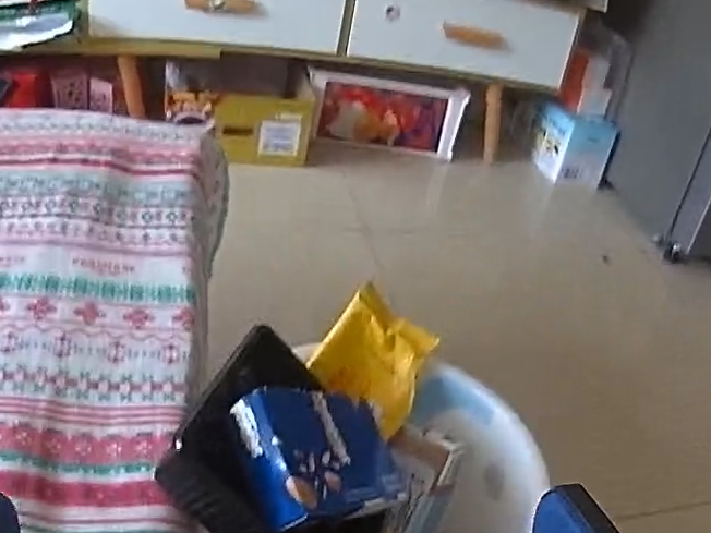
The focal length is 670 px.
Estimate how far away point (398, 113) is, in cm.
132.3
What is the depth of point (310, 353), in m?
0.387
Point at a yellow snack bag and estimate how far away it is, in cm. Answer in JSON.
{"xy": [373, 355], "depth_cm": 37.7}
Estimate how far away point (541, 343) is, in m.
0.920
